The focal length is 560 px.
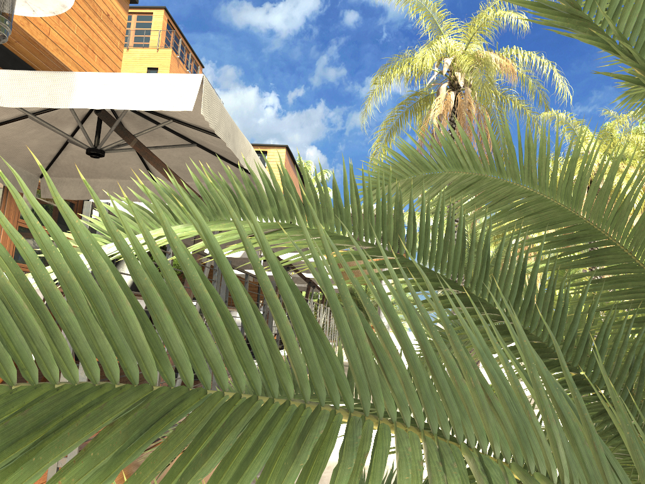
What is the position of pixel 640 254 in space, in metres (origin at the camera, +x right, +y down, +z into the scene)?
(1.03, 0.07, 1.82)

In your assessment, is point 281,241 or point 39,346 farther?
point 281,241

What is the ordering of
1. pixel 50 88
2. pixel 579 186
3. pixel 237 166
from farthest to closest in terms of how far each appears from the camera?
1. pixel 237 166
2. pixel 50 88
3. pixel 579 186

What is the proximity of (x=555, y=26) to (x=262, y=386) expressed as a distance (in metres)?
1.76

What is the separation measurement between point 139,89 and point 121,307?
104 inches

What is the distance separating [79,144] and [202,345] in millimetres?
3989

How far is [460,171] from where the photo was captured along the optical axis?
8.34 ft

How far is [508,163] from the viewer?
2304 mm

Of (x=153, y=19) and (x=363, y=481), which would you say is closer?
(x=363, y=481)

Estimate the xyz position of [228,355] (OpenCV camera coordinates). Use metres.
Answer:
(-0.10, 0.13, 0.60)

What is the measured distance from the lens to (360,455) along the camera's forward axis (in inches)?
20.6

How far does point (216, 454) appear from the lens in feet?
1.52

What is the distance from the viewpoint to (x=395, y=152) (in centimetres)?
283

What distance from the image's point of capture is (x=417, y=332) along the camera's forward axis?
736 millimetres

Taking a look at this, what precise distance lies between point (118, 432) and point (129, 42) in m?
35.9

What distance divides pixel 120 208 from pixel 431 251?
5.55 meters

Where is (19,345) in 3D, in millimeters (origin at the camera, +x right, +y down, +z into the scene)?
(-290, 109, 536)

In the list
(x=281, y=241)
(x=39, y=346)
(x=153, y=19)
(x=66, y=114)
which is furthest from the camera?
(x=153, y=19)

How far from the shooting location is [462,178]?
249cm

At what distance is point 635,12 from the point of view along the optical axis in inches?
48.4

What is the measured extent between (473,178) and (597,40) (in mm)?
1361

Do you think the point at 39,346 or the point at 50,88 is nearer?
the point at 39,346

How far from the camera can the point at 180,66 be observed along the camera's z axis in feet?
106
